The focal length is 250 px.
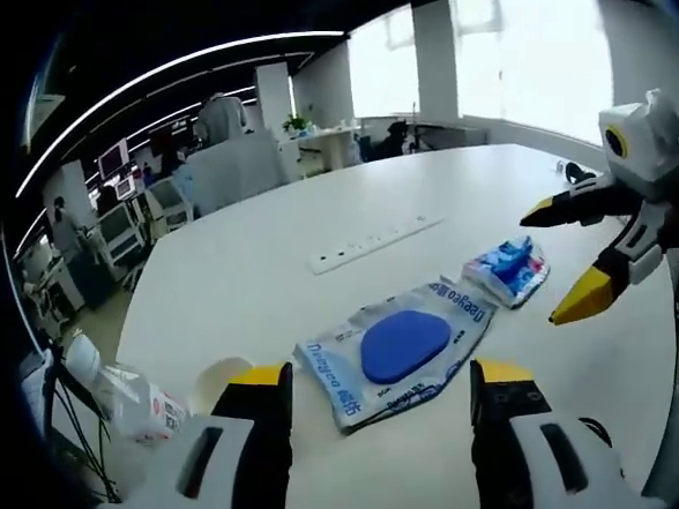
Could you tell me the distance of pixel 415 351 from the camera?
0.235 metres

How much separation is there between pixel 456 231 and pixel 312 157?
16.191 feet

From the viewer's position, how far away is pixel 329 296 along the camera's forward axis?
35.1 centimetres

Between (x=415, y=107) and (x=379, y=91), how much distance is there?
0.896 metres

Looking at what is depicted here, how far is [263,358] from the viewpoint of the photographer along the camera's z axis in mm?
273

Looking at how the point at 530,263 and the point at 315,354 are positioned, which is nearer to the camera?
the point at 315,354

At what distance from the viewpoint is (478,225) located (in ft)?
1.462

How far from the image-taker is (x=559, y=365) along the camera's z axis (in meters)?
0.170

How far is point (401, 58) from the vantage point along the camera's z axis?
2.538m

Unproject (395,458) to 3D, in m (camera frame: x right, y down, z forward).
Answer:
(0.041, 0.177, 0.153)

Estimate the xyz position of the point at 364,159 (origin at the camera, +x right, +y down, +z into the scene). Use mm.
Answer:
(246, -1019, 2490)

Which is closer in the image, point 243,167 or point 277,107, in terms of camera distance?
point 243,167

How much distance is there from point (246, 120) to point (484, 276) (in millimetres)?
2711

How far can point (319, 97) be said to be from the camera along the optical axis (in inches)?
186.94

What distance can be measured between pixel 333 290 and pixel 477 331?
0.684ft

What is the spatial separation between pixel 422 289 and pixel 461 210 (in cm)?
30.2

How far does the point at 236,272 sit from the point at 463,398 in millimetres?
425

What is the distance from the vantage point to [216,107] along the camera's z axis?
1.850m

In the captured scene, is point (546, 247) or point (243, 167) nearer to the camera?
point (546, 247)

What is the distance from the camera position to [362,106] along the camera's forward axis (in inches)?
146.21

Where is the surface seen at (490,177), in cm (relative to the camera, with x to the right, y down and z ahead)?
(52.1, -28.1, 71.3)

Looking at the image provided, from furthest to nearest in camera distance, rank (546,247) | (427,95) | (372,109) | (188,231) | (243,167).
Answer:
(372,109)
(427,95)
(243,167)
(188,231)
(546,247)

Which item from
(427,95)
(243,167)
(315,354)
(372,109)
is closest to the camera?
(315,354)
